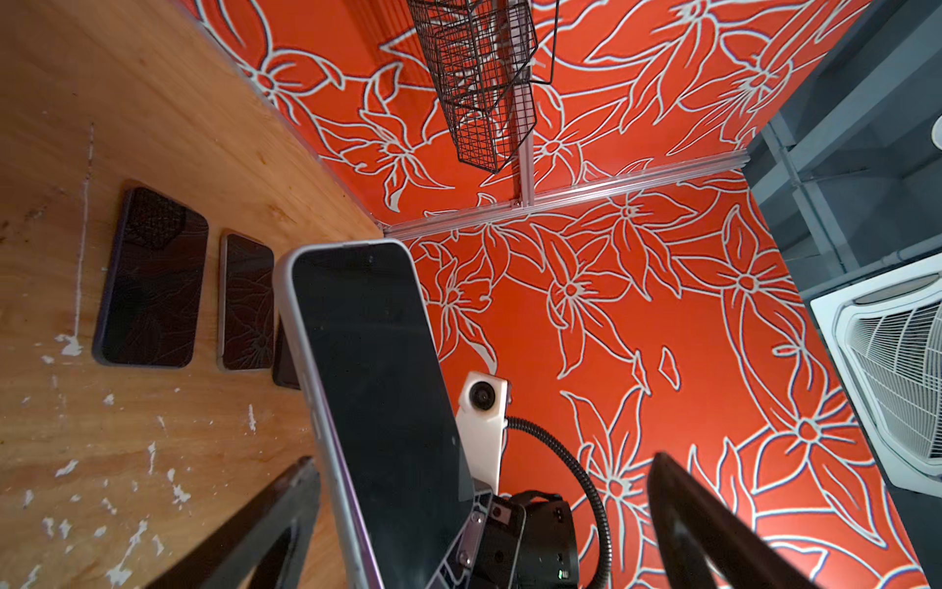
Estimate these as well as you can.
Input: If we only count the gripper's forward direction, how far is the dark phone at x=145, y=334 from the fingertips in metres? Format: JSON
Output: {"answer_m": 0.173}
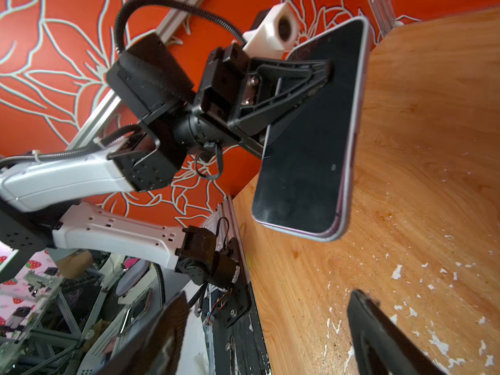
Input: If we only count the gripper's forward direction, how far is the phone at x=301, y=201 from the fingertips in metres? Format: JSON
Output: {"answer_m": 0.054}
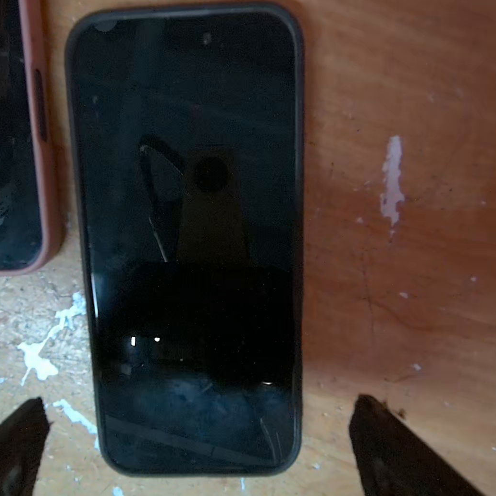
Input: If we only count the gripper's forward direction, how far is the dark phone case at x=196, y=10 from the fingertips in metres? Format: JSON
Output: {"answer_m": 0.058}
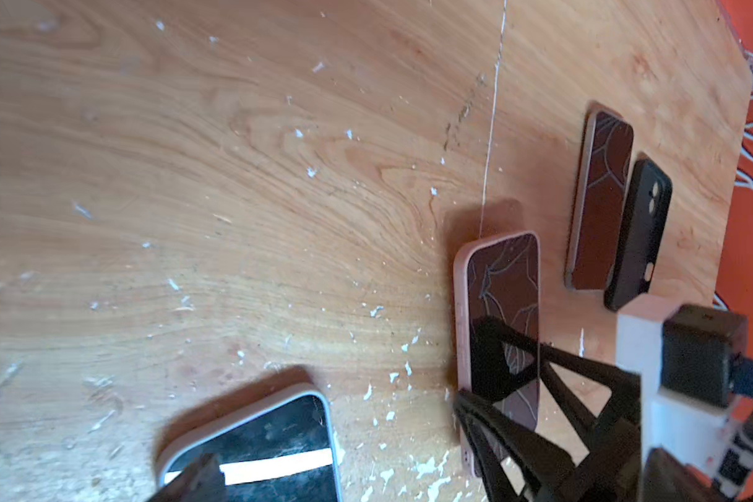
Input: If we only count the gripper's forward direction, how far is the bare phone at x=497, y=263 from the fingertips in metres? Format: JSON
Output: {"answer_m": 0.171}
